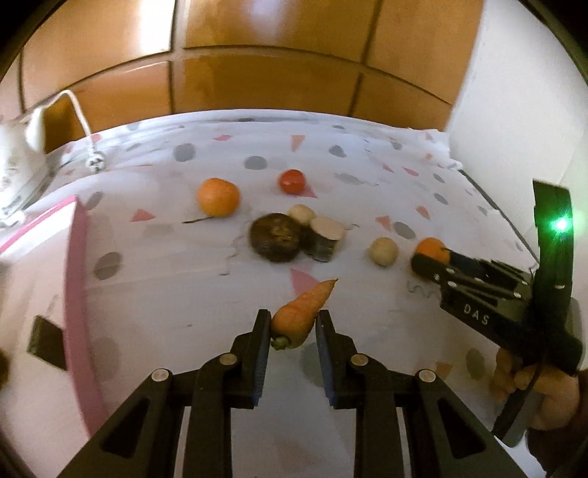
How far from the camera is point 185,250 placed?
0.170 metres

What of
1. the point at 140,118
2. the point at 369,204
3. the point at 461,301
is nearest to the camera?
the point at 461,301

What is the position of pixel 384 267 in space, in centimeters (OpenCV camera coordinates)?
(8.5, 1.1, 19.5)

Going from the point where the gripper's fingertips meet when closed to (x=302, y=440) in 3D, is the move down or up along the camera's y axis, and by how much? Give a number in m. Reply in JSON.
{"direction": "down", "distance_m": 0.069}

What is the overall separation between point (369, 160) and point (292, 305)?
0.321m

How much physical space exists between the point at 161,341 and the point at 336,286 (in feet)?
0.438

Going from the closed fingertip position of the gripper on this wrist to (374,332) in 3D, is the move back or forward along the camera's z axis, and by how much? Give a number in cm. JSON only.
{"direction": "forward", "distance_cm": 2.0}

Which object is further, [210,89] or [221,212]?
[210,89]

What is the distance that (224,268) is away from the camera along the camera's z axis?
166mm

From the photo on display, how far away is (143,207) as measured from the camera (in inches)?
7.59

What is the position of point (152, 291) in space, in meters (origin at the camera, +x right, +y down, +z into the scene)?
(-0.102, 0.026, 0.140)

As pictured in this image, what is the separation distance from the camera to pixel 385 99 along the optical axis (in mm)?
427

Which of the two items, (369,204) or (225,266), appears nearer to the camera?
(225,266)

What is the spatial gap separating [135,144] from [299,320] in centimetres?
39.9

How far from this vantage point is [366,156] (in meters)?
0.348

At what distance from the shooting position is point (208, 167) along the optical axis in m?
0.255

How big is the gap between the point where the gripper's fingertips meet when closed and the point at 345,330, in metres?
0.045

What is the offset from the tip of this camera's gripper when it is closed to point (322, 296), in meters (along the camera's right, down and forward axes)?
(0.018, -0.010, 0.002)

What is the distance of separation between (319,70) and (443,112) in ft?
1.450

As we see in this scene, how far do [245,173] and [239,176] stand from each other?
10 millimetres

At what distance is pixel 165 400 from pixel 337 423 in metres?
0.099

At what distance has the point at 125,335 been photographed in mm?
114

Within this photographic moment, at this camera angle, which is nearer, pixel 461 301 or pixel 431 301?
pixel 461 301

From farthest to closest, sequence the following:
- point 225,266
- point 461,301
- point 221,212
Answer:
point 221,212 > point 225,266 > point 461,301

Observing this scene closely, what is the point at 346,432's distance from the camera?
0.100 meters

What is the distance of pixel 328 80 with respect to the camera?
1.211 feet

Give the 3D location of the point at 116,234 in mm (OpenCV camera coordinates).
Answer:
(-166, -20, 165)
